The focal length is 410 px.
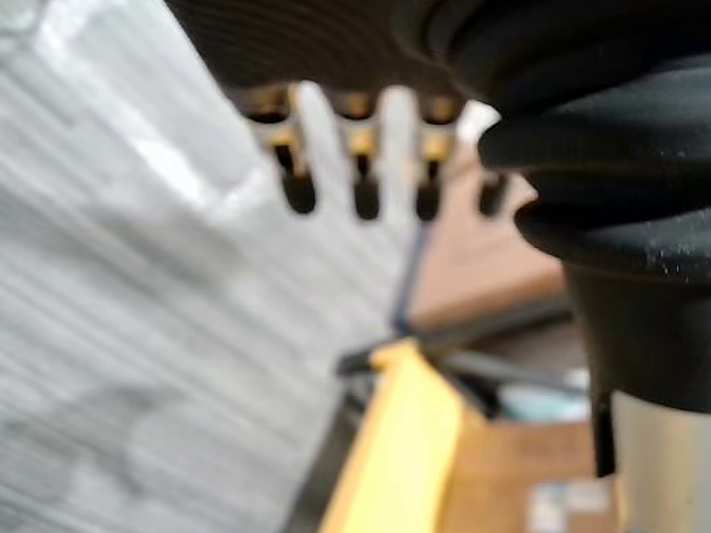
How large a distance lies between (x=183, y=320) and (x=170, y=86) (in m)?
0.412

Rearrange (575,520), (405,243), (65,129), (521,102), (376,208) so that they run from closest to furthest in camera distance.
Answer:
(521,102) < (376,208) < (575,520) < (65,129) < (405,243)

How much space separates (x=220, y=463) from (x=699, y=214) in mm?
662

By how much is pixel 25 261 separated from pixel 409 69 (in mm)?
607

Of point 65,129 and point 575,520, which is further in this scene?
point 65,129

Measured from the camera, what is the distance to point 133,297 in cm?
59.9

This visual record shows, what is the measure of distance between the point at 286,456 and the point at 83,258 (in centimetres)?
41.8

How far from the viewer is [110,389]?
54.1cm

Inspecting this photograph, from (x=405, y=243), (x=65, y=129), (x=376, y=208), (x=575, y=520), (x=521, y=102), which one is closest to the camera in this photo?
(x=521, y=102)

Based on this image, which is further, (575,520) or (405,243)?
(405,243)

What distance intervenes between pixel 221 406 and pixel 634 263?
654 millimetres

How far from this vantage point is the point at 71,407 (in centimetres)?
50.7

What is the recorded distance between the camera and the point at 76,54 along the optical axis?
0.663 metres

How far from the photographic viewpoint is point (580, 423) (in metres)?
0.510

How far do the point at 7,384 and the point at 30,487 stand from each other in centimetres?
11.7

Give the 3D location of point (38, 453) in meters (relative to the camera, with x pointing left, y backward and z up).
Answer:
(0.356, -0.471, -0.212)

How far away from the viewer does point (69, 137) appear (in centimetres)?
61.7

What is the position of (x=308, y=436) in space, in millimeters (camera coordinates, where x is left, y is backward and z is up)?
(81, -707, -297)

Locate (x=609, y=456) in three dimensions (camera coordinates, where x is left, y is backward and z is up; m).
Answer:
(-0.069, -0.105, -0.052)

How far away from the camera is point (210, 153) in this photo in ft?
2.530

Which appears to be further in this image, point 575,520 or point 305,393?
point 305,393

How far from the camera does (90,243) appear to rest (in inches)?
23.08

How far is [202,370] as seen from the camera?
0.626m
